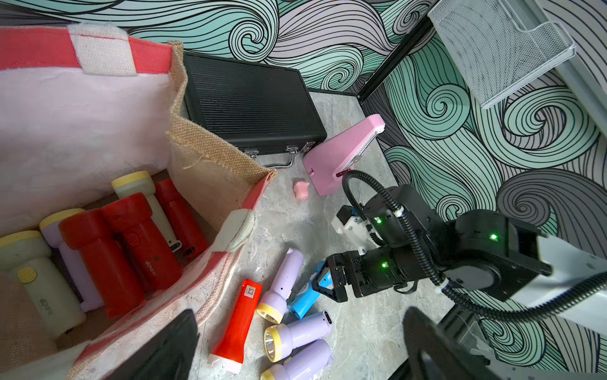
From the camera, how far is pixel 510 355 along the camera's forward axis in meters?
0.590

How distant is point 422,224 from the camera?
0.816 feet

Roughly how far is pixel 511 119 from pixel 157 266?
0.790 m

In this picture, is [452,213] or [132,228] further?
[452,213]

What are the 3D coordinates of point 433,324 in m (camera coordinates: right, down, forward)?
(0.049, 0.044, 0.077)

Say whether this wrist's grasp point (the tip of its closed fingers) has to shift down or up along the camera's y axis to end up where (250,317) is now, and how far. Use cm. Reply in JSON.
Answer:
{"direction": "down", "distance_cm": 13.4}

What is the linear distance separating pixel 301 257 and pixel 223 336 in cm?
17.4

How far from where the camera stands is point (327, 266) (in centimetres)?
36.6

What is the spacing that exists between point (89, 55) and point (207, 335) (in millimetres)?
348

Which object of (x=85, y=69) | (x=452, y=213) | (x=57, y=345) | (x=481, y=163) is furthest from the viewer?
(x=452, y=213)

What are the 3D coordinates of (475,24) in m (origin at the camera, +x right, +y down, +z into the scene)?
(0.402, -0.363, 0.486)

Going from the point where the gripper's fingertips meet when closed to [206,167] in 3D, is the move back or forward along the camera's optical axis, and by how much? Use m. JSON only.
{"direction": "forward", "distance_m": 0.126}

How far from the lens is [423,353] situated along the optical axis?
0.081 m

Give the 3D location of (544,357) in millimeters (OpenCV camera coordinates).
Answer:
(619, 384, 535)

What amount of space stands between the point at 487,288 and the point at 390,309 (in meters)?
0.326

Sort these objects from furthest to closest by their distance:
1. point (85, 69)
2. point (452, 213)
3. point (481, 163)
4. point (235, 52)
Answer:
point (452, 213), point (481, 163), point (235, 52), point (85, 69)

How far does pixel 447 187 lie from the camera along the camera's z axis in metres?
0.665

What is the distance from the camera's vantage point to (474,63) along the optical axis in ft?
1.630

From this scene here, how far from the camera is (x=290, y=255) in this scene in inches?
16.28

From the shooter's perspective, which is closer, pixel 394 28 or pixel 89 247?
pixel 89 247

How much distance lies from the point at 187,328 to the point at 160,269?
238 millimetres

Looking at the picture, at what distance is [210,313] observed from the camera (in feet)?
0.728

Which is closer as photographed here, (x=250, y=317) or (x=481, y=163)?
(x=250, y=317)

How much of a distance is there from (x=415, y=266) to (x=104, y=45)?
390mm

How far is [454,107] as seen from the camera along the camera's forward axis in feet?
2.005

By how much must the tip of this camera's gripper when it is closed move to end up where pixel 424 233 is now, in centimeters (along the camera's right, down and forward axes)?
(14.6, -0.7, 15.4)

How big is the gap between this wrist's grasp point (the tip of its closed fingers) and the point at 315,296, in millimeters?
333
